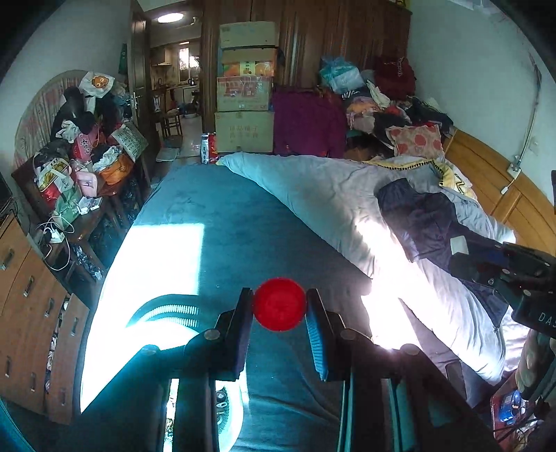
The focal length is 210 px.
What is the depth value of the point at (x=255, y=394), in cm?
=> 41 cm
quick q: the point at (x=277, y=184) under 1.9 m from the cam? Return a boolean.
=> true
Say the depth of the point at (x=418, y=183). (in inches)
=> 39 in
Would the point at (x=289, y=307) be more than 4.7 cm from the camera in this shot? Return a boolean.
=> true
